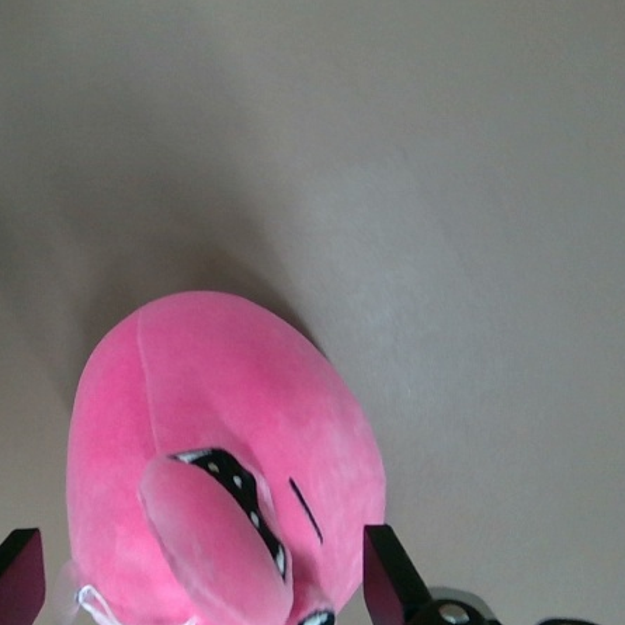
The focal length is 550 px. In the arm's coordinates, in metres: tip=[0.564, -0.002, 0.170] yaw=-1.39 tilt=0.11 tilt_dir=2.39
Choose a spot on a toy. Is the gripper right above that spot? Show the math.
Toy: at (222, 476)
Going straight down, the gripper lands at: (203, 535)
Offset right in the picture: about 0.005 m
Offset up in the picture: about 0.014 m
Picture right, in the arm's axes = (cos(yaw), sin(yaw)) = (cos(-1.39), sin(-1.39)) = (0.180, -0.984)
Picture up, in the arm's axes = (-sin(yaw), cos(yaw)) = (0.984, 0.180)
Move = offset right * picture right + offset up * picture up = 0.005 * (0.180, -0.984) + 0.014 * (0.984, 0.180) = (0.015, -0.002) m
New position = tip + move = (0.564, -0.002) + (0.015, -0.002) = (0.579, -0.004) m
Distance to move = sqrt(0.015^2 + (-0.002)^2) = 0.015 m
Lined up (within 0.02 m)? 0.015 < 0.02, so yes
